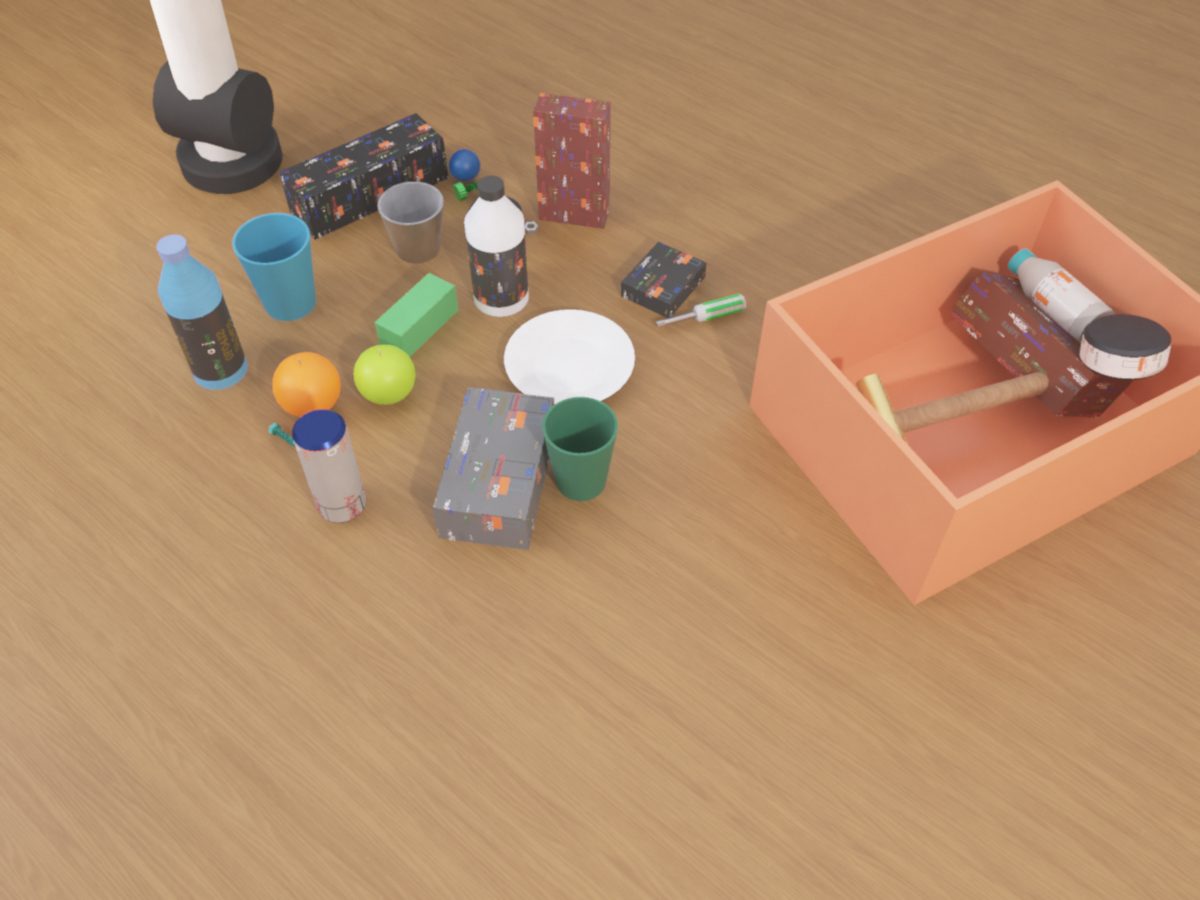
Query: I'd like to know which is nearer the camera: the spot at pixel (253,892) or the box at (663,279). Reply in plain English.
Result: Checking the spot at pixel (253,892) against the box at (663,279), the one with less depth is the spot at pixel (253,892).
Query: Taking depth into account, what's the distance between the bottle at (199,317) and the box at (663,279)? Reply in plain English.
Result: The bottle at (199,317) and the box at (663,279) are 1.8 feet apart.
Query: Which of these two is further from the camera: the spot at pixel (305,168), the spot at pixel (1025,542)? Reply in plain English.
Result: Of the spot at pixel (305,168) and the spot at pixel (1025,542), the one farther from the camera is the spot at pixel (305,168).
